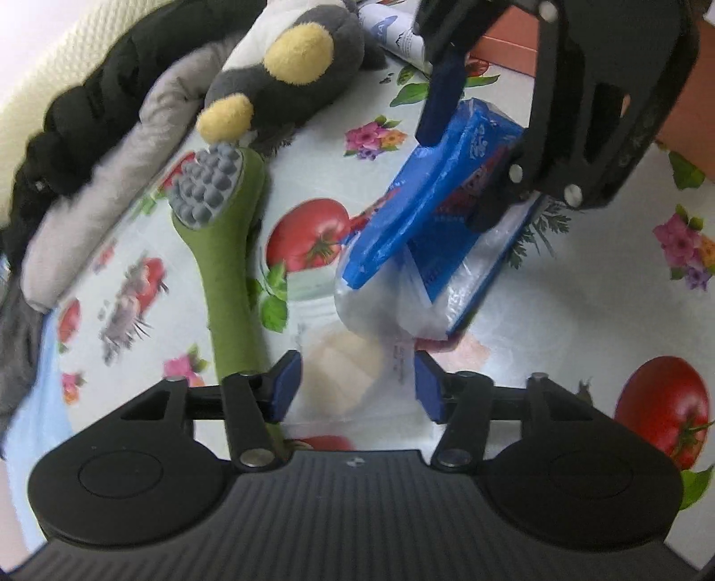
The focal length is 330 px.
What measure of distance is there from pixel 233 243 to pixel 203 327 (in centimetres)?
6.7

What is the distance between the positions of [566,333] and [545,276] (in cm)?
3.5

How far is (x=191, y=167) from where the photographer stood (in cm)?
25.9

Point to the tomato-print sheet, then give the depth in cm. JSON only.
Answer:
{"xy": [558, 313], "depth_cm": 15.5}

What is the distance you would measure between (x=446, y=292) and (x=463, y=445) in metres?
0.118

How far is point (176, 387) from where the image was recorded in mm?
84

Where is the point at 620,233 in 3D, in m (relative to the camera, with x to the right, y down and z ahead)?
(0.164, -0.029, 0.158)

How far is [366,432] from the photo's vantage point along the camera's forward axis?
0.160 metres

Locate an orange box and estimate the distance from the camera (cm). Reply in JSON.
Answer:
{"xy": [505, 40], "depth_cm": 25.1}

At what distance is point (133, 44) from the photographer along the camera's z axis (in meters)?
0.345

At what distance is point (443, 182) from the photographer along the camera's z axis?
14.8 centimetres

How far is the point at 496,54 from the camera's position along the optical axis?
0.902ft

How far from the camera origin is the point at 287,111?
29.7 centimetres

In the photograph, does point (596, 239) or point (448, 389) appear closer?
point (448, 389)

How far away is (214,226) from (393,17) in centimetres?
32.0

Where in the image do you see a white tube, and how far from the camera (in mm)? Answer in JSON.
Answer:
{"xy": [397, 35], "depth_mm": 296}

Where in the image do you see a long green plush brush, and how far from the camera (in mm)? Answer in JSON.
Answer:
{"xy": [223, 250], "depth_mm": 224}

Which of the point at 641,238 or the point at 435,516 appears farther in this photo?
the point at 641,238

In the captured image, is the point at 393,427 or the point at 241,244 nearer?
the point at 393,427

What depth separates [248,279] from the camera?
237mm

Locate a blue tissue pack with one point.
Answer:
(447, 196)

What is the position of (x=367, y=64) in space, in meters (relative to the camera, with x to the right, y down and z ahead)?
(0.013, -0.254, 0.335)
